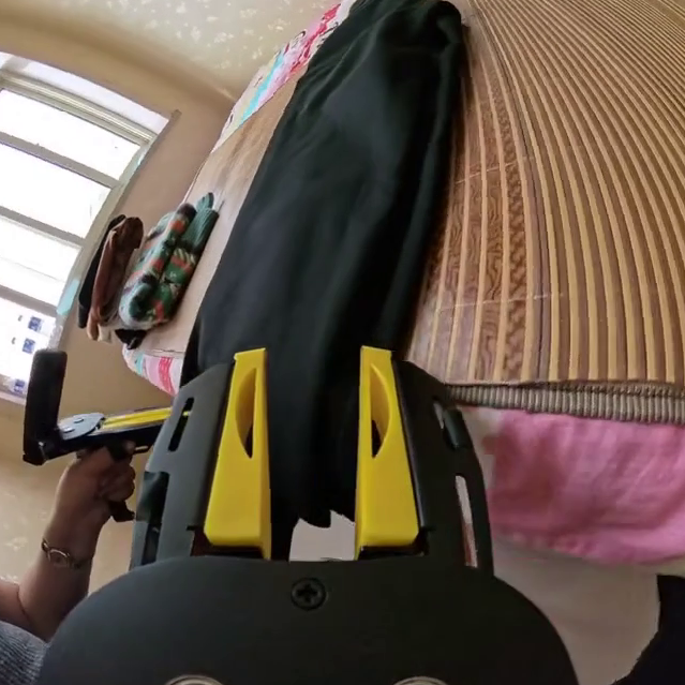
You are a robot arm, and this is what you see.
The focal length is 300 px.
The camera sees the spot at pixel (209, 128) at a depth of 150.4 centimetres.
Measured from the camera, the spot at pixel (107, 385) sits behind the spot at pixel (269, 591) by 115.8 centimetres.
Seen from the camera, the spot at pixel (449, 267) lies at a depth of 16.8 centimetres.
The vector from the spot at pixel (209, 128) to the spot at pixel (269, 591) has a length of 217.4 centimetres.
The z-distance from the camera to the spot at pixel (555, 479) is 9.9 centimetres.
The spot at pixel (138, 247) has a depth from the camera of 71.9 centimetres.
The distance from the camera to the spot at pixel (93, 182) is 124.0 centimetres.
